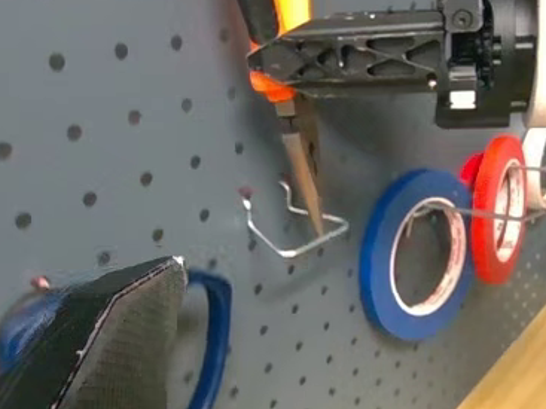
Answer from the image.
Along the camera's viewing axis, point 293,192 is 11.2 in out.
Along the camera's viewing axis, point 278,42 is 8.3 in out.
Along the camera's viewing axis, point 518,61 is 7.7 in out.
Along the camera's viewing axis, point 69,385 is 2.6 in out.
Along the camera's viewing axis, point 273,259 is 11.3 in out.
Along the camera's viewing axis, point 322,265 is 12.4 in out.
